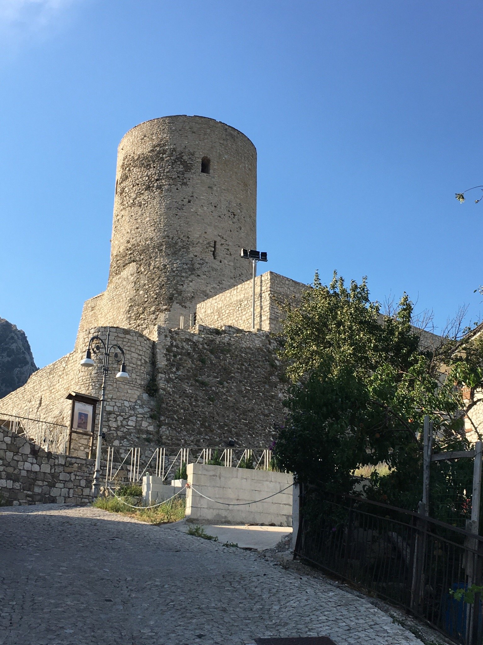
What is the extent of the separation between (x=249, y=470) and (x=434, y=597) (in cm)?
719

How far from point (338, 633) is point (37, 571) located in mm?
3620

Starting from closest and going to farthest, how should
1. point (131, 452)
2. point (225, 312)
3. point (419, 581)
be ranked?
point (419, 581) < point (131, 452) < point (225, 312)

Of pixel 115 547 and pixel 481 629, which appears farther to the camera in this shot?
pixel 115 547

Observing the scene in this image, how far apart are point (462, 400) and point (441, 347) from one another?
22.4ft

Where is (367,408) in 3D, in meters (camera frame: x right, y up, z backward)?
(1.71, -1.16, -9.87)

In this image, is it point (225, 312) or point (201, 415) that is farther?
point (225, 312)

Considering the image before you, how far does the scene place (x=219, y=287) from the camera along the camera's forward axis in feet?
94.8

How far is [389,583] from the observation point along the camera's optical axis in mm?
8484

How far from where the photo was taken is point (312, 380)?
1005 cm

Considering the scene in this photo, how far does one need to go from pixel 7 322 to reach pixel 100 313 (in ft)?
110

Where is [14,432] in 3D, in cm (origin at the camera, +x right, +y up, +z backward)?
(-526, -255, -1677)

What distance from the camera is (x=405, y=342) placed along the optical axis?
17.4 m

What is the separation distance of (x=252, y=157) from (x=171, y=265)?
713 centimetres

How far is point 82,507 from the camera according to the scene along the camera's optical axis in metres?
15.2

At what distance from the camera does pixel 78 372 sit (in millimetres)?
20531

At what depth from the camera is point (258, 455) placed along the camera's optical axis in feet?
63.2

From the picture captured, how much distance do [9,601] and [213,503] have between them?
717 centimetres

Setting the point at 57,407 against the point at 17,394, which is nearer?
the point at 57,407

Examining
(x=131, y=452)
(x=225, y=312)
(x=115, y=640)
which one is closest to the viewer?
(x=115, y=640)

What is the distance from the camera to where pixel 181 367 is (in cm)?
2108

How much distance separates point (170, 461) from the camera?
17984 mm

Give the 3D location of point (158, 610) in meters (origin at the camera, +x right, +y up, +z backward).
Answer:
(-0.82, -2.85, -7.17)
